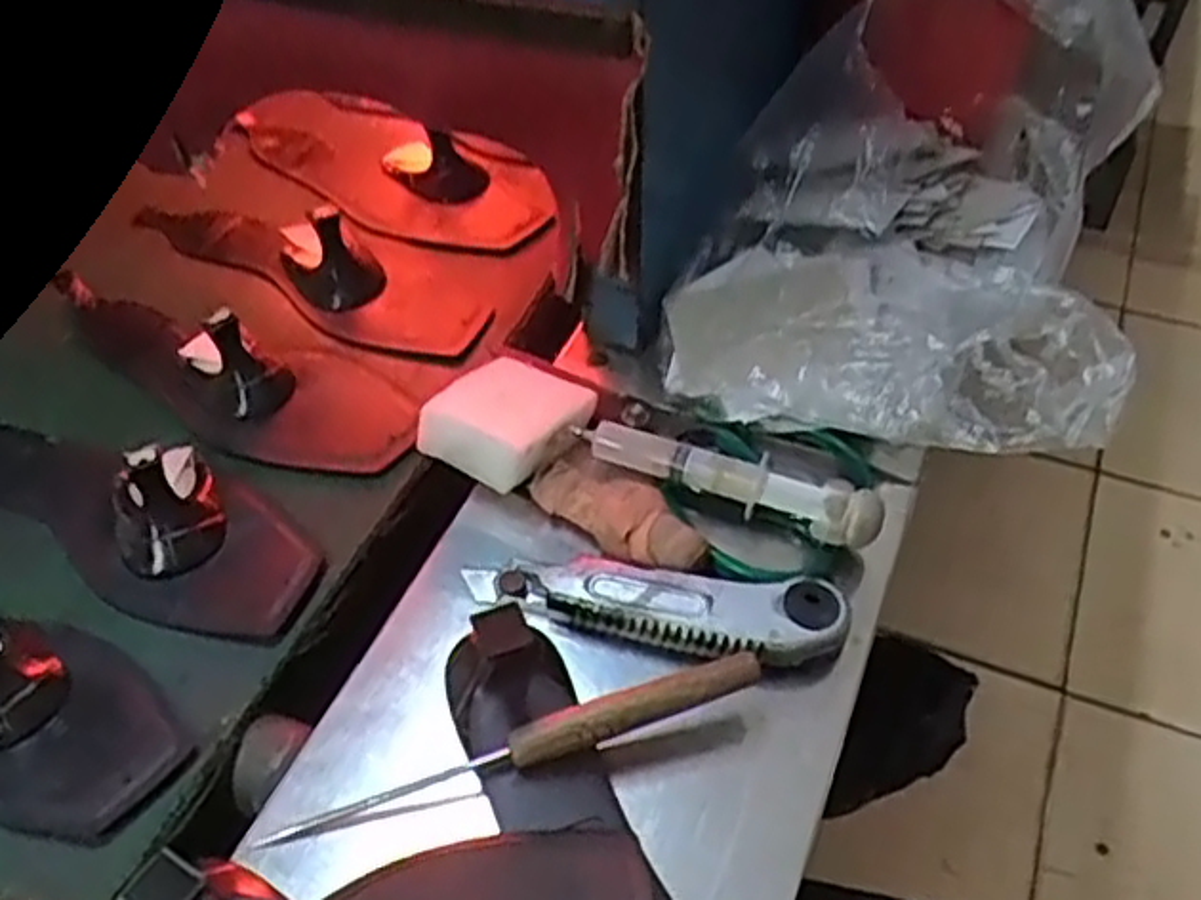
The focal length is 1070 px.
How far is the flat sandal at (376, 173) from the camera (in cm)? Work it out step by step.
Opposite edges: (234, 117), (546, 225)
Physical size ≈ 23.2 cm
Apparent size = √((546 - 234)² + (225 - 117)²) = 330 px
Depth = focal length × physical size / apparent size = 1070 × 23.2 / 330 = 75.2 cm
